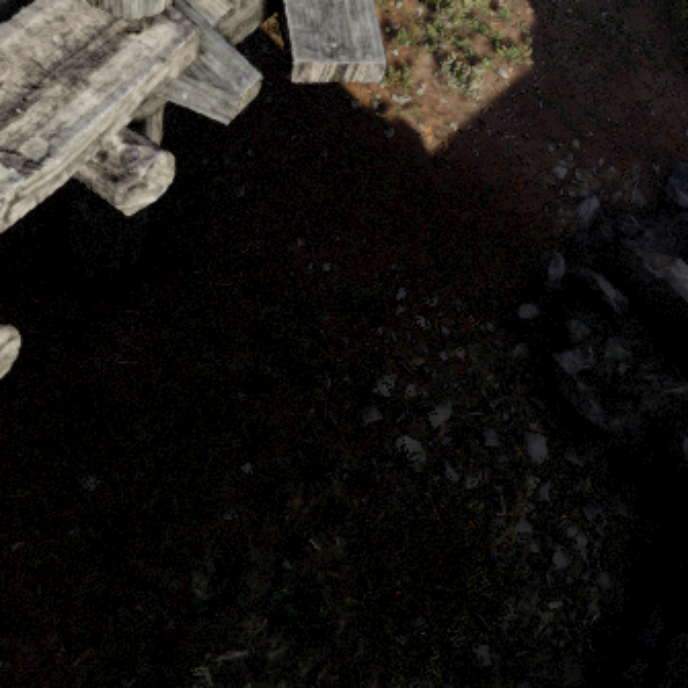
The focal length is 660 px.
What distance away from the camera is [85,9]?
8.66 ft

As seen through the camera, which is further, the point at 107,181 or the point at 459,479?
the point at 459,479

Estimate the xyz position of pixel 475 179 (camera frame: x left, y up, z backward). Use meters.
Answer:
(-1.28, 1.56, -6.08)

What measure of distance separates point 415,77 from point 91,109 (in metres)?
4.43

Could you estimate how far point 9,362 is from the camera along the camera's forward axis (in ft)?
8.29

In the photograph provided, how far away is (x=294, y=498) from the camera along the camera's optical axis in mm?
4610

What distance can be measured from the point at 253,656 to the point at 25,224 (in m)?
3.22

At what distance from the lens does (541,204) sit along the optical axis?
6.25 metres

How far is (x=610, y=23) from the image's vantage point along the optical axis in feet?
24.8

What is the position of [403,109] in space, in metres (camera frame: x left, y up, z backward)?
(-0.59, 2.20, -6.08)

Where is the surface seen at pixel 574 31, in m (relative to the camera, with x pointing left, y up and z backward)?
(-2.67, 3.59, -7.25)

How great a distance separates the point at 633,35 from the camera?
7633 millimetres

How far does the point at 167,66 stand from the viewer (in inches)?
107

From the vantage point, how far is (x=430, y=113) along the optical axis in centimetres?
617

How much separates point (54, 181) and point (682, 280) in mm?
5053

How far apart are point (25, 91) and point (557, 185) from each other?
17.0 feet

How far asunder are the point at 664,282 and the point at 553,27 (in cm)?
349

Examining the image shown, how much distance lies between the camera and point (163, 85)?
2765mm

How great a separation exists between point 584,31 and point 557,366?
4394 mm
